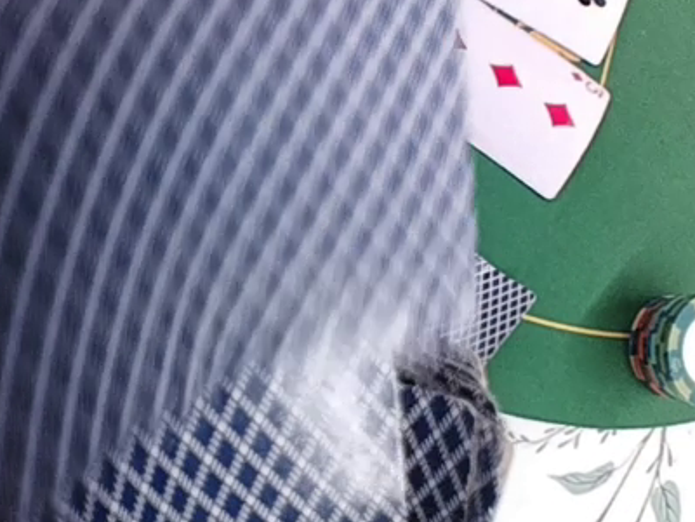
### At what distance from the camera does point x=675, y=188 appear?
0.23m

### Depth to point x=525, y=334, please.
0.22m

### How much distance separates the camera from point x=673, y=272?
0.22m

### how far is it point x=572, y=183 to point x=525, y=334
0.06m

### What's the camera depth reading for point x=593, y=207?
0.22m

